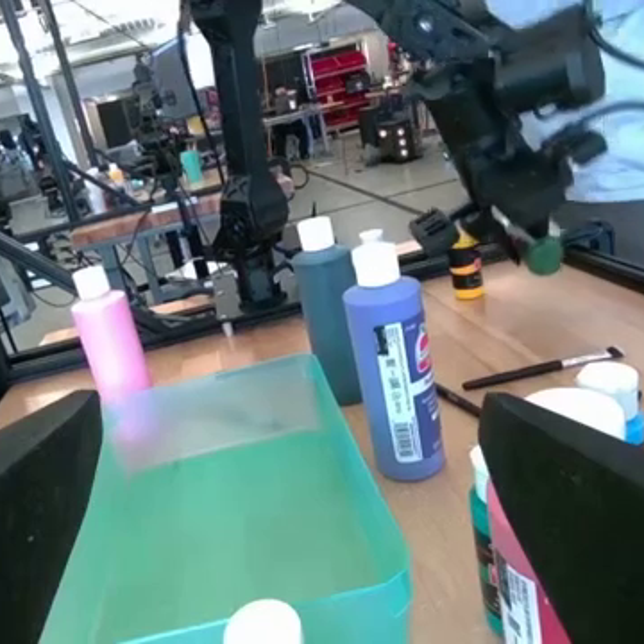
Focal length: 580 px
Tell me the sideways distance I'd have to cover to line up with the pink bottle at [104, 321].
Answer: 5.1 inches left
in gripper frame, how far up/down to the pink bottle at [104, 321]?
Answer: 4.9 inches down
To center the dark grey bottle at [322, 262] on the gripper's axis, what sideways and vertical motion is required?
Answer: 2.1 inches right, 2.7 inches down
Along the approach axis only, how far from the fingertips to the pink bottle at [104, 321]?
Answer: 14.6 inches
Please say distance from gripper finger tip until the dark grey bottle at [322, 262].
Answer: 14.6 inches
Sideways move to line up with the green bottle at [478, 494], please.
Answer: 3.7 inches right
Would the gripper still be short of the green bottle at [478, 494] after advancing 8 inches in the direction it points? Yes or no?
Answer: No
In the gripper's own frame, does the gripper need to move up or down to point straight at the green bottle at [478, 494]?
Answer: Down
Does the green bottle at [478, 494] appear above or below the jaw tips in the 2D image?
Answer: Below
